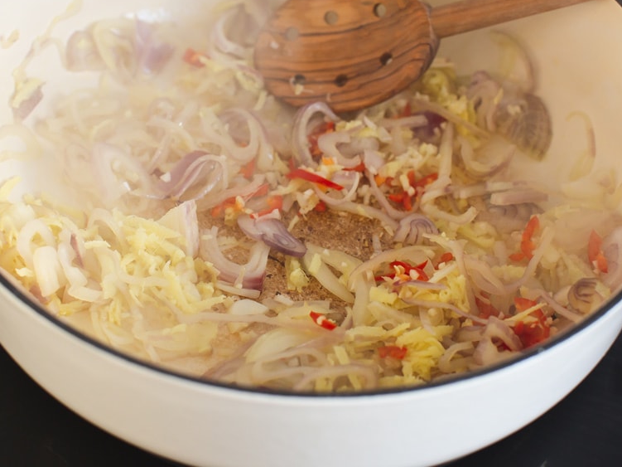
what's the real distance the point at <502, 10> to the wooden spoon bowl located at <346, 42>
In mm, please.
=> It's about 67 mm.
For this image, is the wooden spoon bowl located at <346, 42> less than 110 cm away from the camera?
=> Yes.
